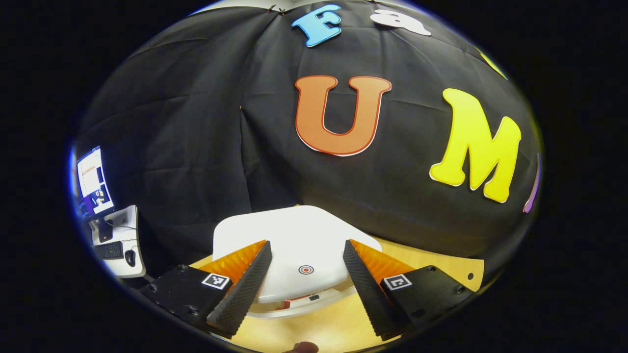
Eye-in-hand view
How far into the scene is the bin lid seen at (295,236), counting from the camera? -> 18.7 centimeters.
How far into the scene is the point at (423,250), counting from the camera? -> 43.1 centimeters.
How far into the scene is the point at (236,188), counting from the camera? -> 70.4 centimeters.
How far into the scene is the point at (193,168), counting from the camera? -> 54.6 centimeters.
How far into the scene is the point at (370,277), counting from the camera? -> 7.8 centimeters.
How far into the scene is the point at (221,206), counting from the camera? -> 68.6 centimeters.
